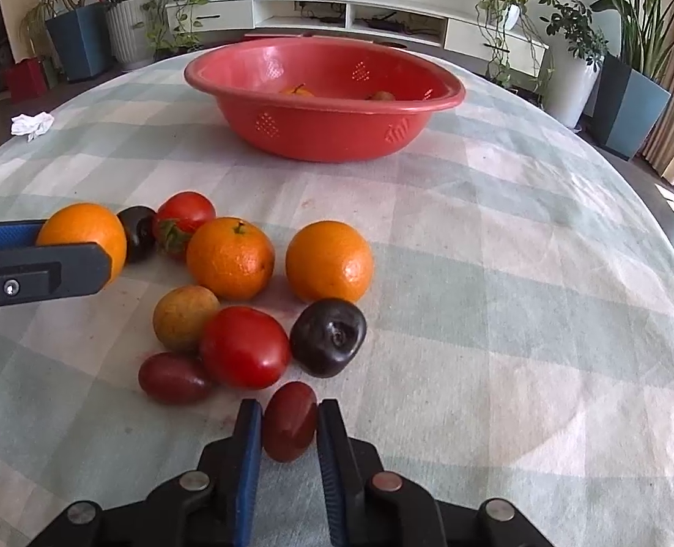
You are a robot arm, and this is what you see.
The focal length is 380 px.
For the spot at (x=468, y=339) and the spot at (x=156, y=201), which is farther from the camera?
spot at (x=156, y=201)
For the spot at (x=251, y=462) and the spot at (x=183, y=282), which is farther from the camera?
spot at (x=183, y=282)
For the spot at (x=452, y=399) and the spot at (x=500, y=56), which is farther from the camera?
spot at (x=500, y=56)
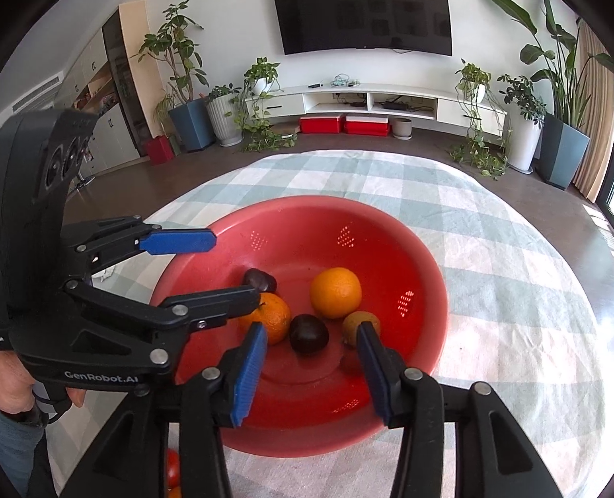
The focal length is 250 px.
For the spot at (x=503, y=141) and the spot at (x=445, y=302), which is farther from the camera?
spot at (x=503, y=141)
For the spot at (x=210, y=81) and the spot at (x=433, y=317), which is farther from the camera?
spot at (x=210, y=81)
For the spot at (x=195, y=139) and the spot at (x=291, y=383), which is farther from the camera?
spot at (x=195, y=139)
